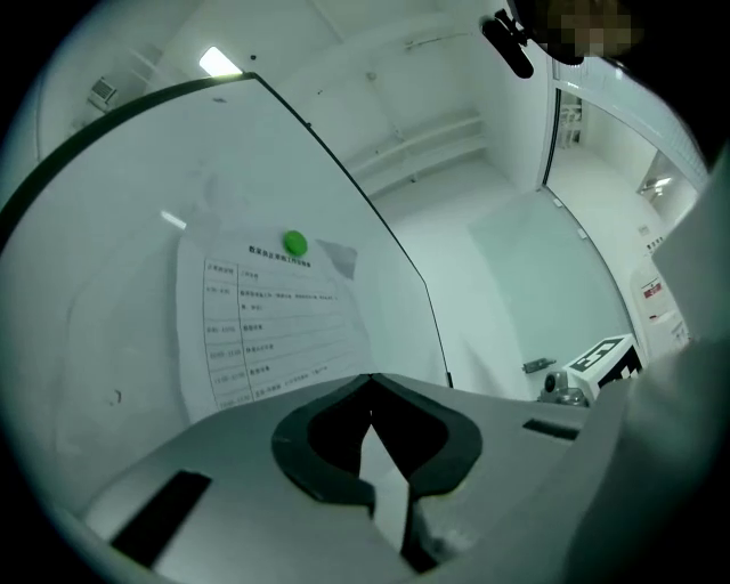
Weighing the spot at (365, 295) against the spot at (319, 225) for camera distance, the nearer is the spot at (319, 225).
Measured in 3D, the distance from the spot at (319, 225) to the spot at (467, 378) is 1.446 metres.
Measured from the camera, the spot at (467, 378) is 1.132 metres away.
Going straight from the spot at (365, 295) to the spot at (270, 266) covers 0.175 metres.
